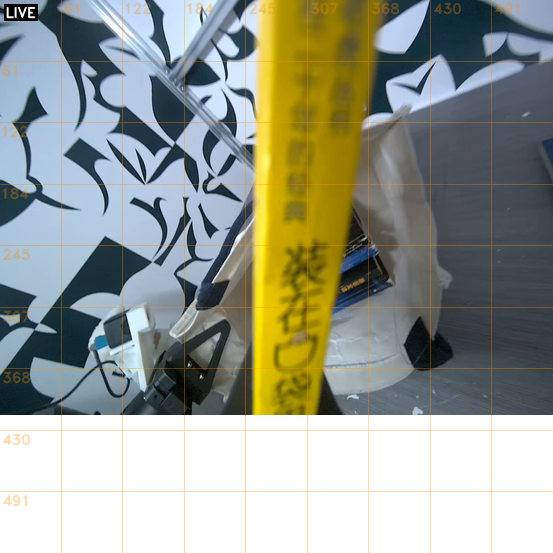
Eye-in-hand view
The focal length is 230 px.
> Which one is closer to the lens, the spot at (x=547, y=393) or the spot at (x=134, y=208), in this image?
the spot at (x=547, y=393)
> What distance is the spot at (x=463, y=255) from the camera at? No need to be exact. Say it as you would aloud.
thirty centimetres
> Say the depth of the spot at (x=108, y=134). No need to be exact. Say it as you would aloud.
sixty-five centimetres
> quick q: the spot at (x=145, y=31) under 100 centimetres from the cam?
yes
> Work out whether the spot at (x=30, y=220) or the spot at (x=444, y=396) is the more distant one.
the spot at (x=30, y=220)
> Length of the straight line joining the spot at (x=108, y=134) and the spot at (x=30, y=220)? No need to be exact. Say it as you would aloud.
twenty-six centimetres
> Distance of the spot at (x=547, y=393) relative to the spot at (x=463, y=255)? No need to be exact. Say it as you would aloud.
fourteen centimetres
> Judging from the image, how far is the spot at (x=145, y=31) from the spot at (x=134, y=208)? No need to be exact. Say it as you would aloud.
forty-eight centimetres
